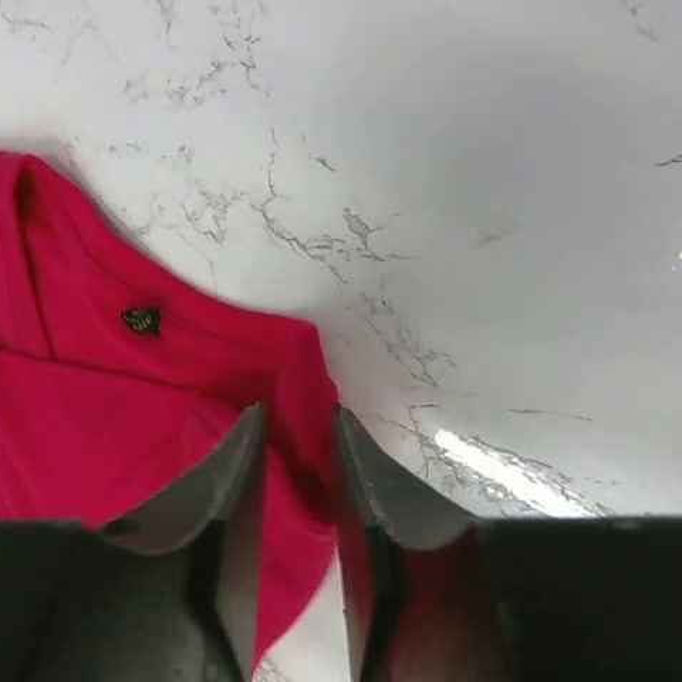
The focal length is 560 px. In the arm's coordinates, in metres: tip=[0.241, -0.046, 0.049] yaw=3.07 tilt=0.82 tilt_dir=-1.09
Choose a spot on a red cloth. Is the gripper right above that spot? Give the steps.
Red cloth: at (10, 401)
Spot straight below the gripper: (355, 386)
Offset right in the picture: about -0.163 m
Offset up in the picture: about -0.025 m
Picture right, in the arm's axes = (cos(yaw), sin(yaw)) = (cos(3.07), sin(3.07)) = (-0.997, 0.072)
Picture up, in the arm's axes = (-sin(yaw), cos(yaw)) = (-0.072, -0.997)
Move = offset right * picture right + offset up * picture up = -0.163 * (-0.997, 0.072) + (-0.025) * (-0.072, -0.997) = (0.164, 0.013) m
Goal = tip + move = (0.241, -0.046) + (0.164, 0.013) = (0.405, -0.033) m
Length of the move = sqrt(0.164^2 + 0.013^2) = 0.165 m
Lined up (within 0.02 m)? 0.165 >= 0.02, so no
